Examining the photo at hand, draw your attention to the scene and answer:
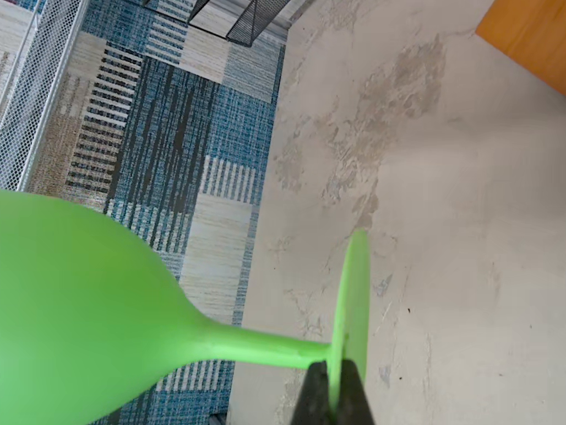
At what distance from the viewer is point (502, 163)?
0.851 ft

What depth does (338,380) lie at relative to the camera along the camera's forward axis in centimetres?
8.7

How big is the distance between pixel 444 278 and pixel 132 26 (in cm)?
67.6

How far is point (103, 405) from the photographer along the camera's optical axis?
0.124 m

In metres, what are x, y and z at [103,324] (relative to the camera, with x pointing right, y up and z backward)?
(-0.050, -0.029, -0.117)

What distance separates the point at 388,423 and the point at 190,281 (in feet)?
1.552

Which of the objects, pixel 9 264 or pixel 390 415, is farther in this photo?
pixel 390 415

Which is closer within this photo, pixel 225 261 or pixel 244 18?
pixel 244 18

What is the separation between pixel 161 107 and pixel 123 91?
0.066 metres

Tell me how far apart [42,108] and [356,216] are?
50.7 cm

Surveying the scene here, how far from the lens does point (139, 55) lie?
696mm

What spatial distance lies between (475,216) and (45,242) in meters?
0.268

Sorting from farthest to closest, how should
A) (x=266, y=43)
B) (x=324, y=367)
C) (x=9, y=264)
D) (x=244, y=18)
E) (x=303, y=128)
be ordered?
(x=266, y=43)
(x=244, y=18)
(x=303, y=128)
(x=9, y=264)
(x=324, y=367)

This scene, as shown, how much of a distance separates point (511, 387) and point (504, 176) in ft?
0.437

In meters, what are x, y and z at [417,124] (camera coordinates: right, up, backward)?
(0.134, 0.082, -0.351)

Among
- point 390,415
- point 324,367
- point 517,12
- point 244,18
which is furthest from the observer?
point 244,18

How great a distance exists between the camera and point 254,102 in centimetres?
78.6

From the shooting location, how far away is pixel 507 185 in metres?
0.254

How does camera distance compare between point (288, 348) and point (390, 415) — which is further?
point (390, 415)

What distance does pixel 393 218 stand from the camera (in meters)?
0.360

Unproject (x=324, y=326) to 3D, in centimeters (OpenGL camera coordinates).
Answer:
(5.1, -12.1, -44.0)

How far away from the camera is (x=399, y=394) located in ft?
1.052

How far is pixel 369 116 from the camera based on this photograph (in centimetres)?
42.9
